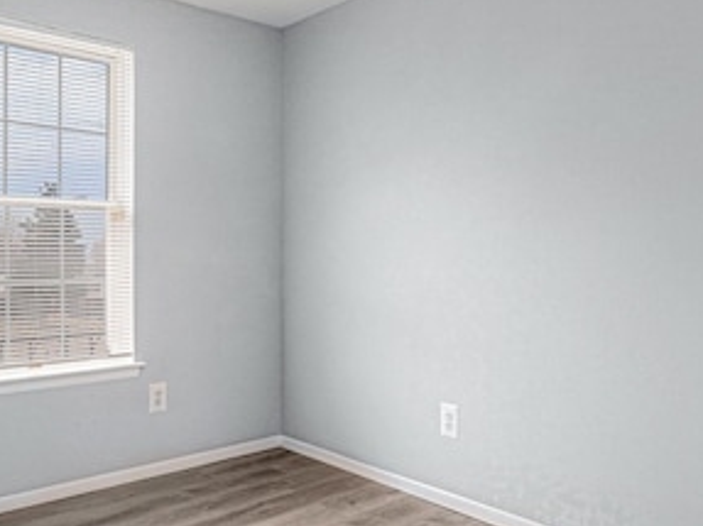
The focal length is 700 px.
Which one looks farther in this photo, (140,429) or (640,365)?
(140,429)

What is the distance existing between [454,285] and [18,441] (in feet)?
6.83

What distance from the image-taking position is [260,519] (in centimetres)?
303

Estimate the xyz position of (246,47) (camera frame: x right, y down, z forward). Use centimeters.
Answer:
(-60, -123, 394)

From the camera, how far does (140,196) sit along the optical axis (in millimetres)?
3515

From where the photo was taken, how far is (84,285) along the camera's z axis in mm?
3386

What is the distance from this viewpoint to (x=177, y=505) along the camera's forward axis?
317 cm

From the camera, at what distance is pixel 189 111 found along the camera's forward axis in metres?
3.69

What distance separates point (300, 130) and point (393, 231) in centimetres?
93

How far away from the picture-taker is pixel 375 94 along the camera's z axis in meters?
3.53

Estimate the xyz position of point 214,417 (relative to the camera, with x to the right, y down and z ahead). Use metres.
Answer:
(-0.76, 0.84, 3.82)

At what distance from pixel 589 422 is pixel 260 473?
1729 millimetres

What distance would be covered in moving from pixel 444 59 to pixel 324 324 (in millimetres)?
1536

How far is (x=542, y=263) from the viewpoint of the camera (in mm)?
2838

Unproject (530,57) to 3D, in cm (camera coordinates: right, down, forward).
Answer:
(72, -84, 288)

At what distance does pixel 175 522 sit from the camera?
298 centimetres

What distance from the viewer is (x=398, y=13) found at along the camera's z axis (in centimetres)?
342

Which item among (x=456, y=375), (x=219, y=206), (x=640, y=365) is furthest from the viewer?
(x=219, y=206)

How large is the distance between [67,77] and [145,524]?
209cm

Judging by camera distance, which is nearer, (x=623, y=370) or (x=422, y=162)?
(x=623, y=370)

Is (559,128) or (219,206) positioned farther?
(219,206)

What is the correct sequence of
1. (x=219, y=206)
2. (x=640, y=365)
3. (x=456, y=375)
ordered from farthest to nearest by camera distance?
(x=219, y=206), (x=456, y=375), (x=640, y=365)

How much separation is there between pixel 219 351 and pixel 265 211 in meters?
0.84
